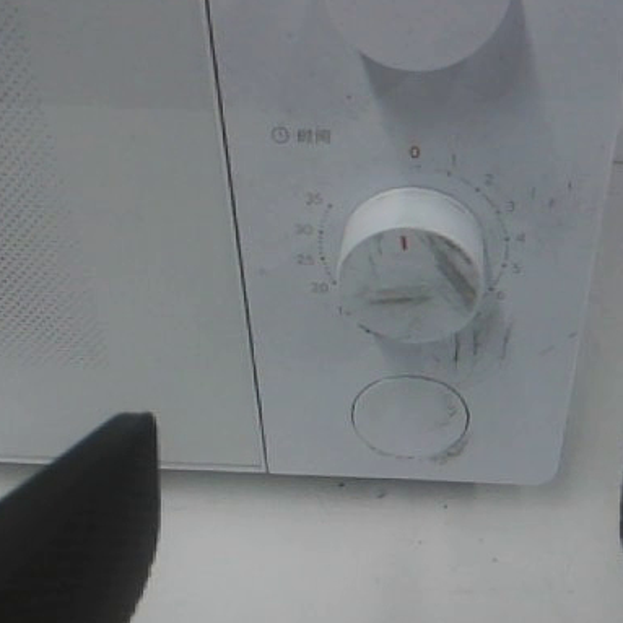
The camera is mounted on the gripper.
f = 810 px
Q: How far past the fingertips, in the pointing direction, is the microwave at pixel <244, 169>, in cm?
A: approx. 9.7 cm
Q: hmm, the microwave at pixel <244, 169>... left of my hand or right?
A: left
